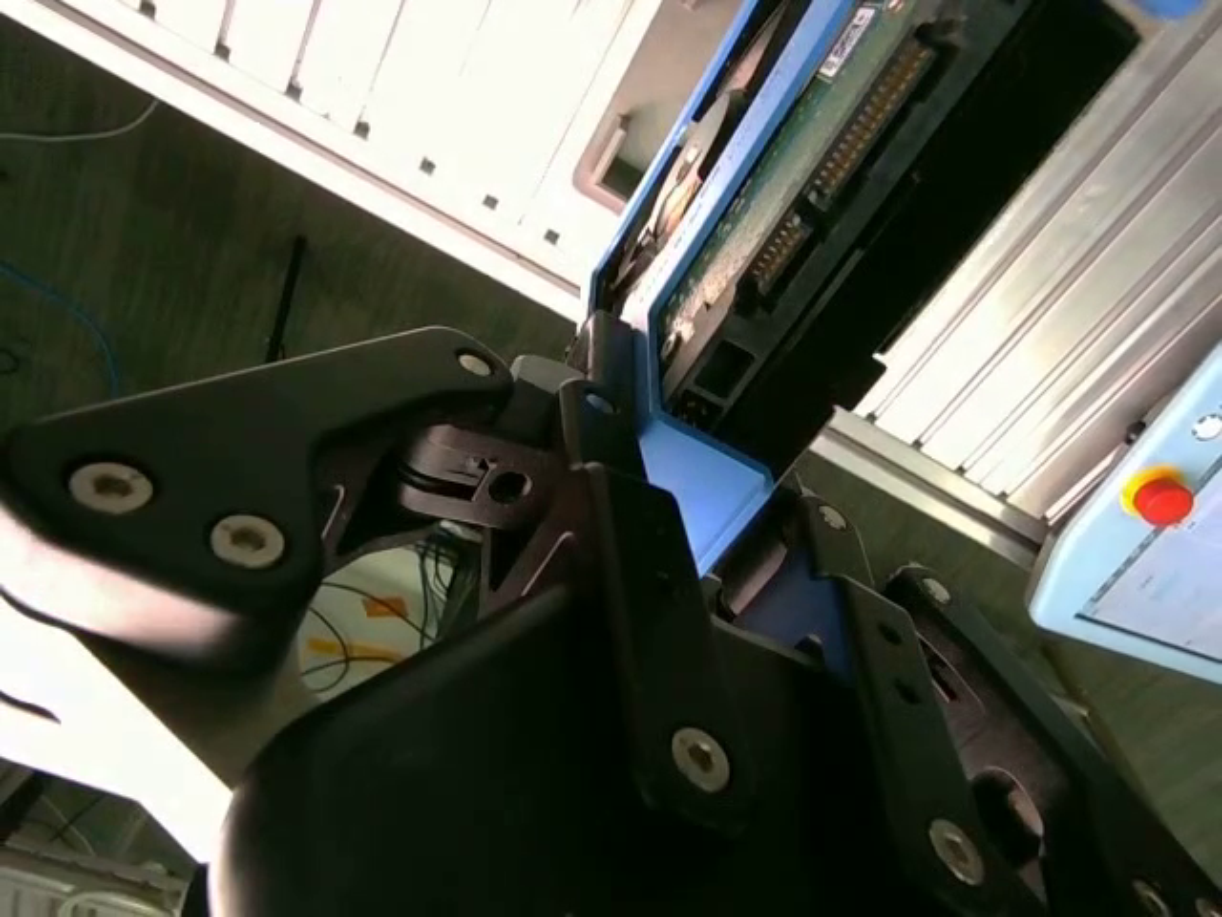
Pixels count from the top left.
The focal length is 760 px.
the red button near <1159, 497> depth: 0.455 metres
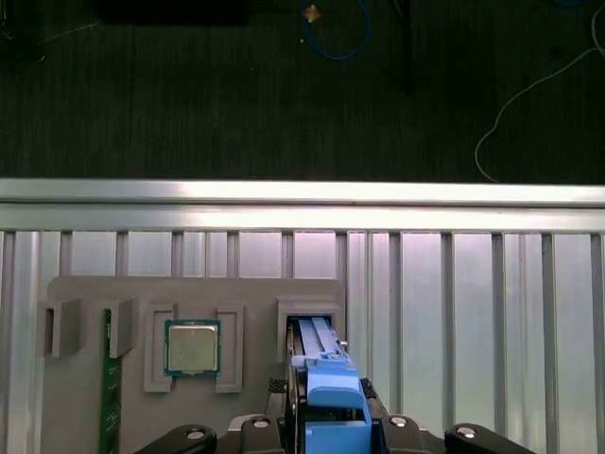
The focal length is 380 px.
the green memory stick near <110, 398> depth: 0.240 metres
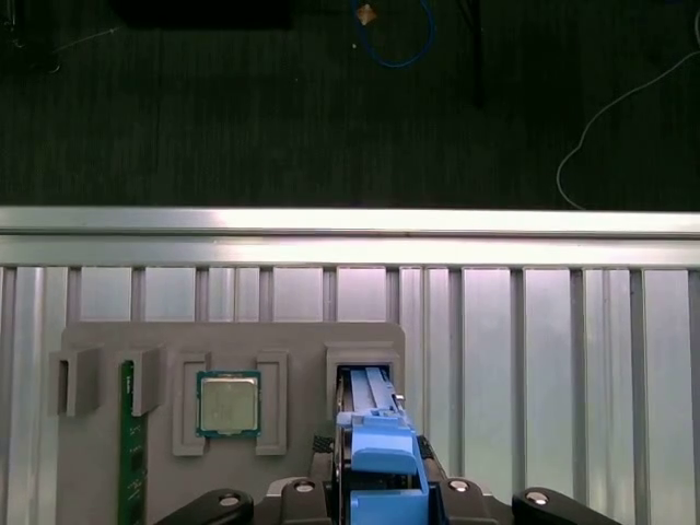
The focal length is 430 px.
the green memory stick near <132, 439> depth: 0.240 metres
